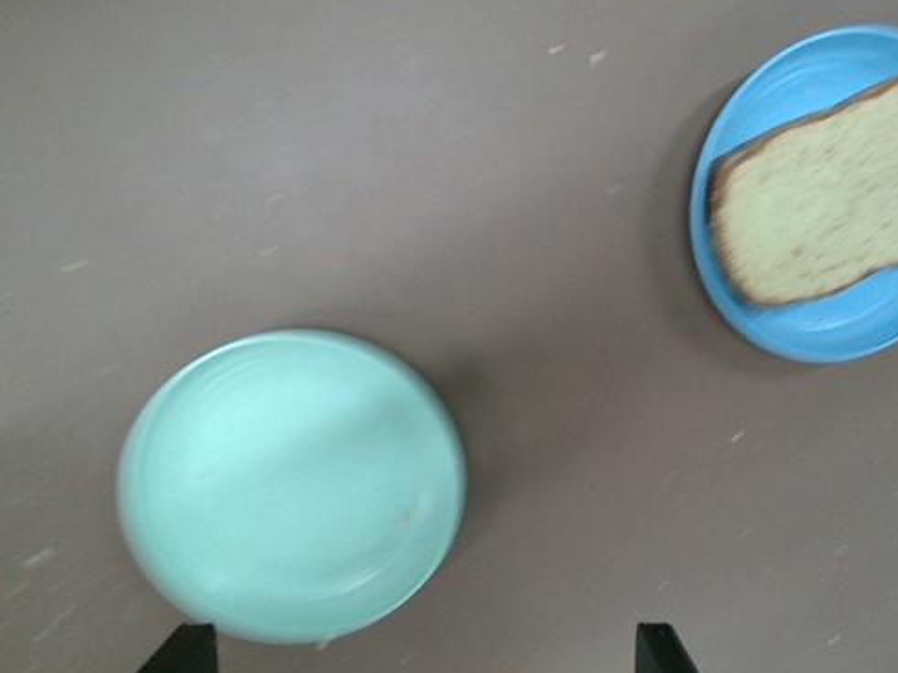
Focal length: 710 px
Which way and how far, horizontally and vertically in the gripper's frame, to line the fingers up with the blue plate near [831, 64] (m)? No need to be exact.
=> Right by 0.22 m, then up by 0.22 m.
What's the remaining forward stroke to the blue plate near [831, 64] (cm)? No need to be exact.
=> 28 cm.
